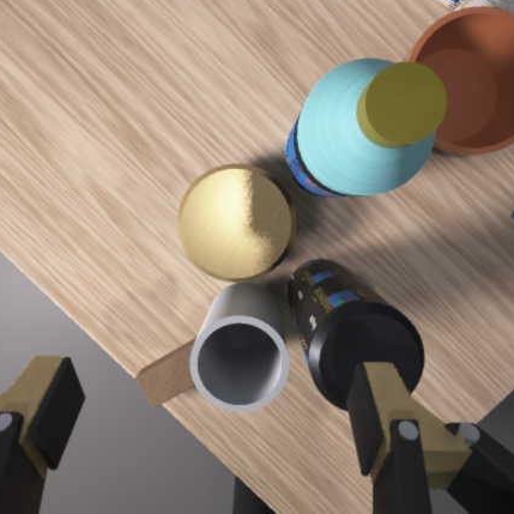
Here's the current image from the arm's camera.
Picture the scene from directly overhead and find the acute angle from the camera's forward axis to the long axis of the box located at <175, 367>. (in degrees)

59°

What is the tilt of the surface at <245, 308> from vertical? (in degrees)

0°

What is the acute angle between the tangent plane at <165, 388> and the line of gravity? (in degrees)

90°

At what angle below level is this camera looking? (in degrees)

81°

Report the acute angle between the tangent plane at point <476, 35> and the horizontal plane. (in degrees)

73°

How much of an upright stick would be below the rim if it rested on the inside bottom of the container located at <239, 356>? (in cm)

8.4 cm

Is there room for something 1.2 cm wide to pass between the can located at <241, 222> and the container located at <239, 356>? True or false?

False

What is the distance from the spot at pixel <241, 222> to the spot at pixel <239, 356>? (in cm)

10.4 cm

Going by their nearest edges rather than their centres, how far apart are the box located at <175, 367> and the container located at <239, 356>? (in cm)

0.9 cm

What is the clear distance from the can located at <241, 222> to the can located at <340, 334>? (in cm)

1.6 cm

